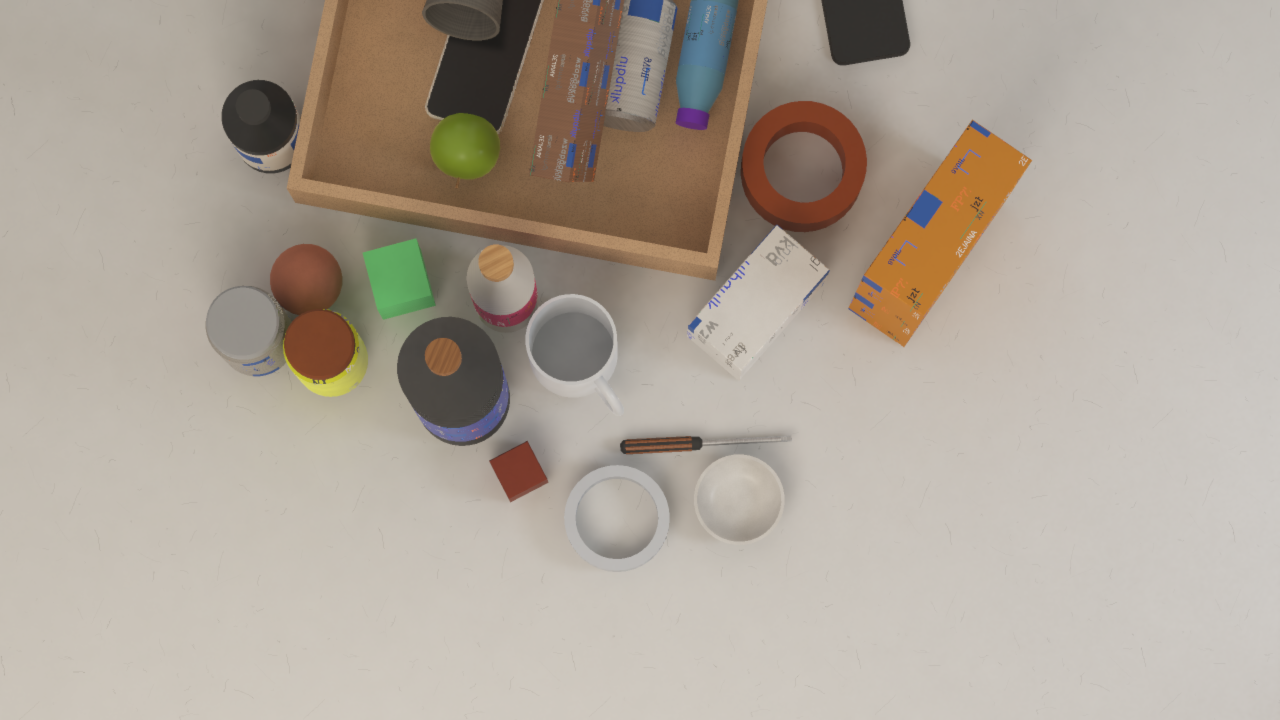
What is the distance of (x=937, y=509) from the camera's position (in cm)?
292.9

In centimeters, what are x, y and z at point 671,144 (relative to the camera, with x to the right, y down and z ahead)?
(3.0, -20.2, 297.0)

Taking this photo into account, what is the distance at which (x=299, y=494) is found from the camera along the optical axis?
2.930m

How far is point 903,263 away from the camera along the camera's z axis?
9.021 ft

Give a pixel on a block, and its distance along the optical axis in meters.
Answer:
(399,279), 2.889 meters

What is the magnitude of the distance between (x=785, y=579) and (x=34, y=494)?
0.699 meters

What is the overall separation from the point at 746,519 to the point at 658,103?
0.394m

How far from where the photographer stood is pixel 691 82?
2.935 metres

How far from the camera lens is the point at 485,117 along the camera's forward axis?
2.964m

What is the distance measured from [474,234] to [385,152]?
116 mm

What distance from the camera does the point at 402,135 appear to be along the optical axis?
2970mm

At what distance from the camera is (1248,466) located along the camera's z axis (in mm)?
2935

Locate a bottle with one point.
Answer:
(262, 125)

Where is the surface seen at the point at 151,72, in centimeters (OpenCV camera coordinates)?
(-46.0, -27.1, 298.1)

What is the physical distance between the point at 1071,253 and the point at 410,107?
0.634 metres

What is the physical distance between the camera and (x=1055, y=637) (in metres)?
2.914
